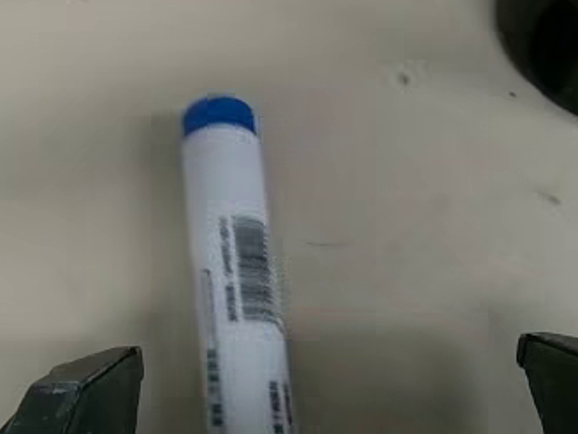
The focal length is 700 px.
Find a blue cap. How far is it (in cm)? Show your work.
Location: (211, 109)
Edges: (182, 116), (252, 113)
Size in pixels = √((252 − 182)² + (116 − 113)²) = 70 px
True size ≈ 1.3 cm
Depth = focal length × true size / size in pixels = 700 × 1.3 / 70 = 13.0 cm
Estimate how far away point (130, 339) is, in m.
0.122
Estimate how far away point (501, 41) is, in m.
0.153
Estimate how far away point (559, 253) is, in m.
0.129
